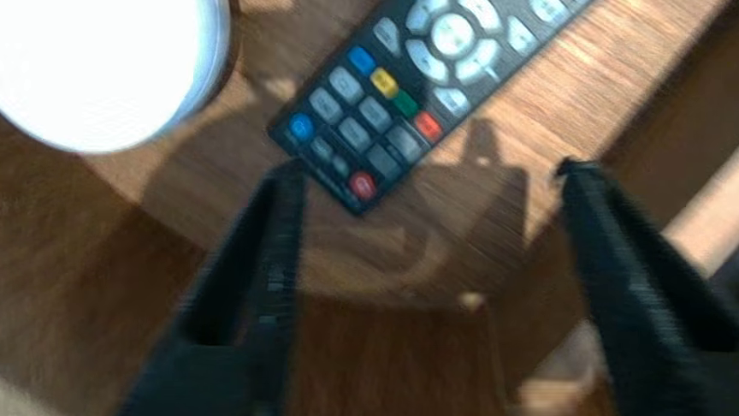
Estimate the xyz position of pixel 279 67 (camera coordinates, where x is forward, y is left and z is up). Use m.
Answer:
(0.204, 0.034, 0.053)

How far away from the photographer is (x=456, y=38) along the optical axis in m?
0.176

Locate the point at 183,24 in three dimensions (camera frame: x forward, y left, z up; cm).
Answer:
(15.7, 5.4, 5.3)

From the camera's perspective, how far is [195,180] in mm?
221

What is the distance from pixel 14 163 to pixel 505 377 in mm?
190

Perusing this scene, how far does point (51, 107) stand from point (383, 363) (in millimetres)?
141

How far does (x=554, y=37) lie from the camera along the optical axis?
0.172 m

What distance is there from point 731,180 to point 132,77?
0.168 metres

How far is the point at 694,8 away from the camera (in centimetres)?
17.9

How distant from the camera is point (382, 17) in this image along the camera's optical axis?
0.581ft

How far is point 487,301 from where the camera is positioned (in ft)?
0.750

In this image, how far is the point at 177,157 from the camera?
21.9cm

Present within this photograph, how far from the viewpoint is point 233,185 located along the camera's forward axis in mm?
220

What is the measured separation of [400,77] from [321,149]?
0.039 metres

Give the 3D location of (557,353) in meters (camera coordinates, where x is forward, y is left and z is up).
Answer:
(0.167, -0.056, -0.043)

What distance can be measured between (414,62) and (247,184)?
0.273ft

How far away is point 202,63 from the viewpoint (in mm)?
166

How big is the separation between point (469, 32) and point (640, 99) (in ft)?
0.219
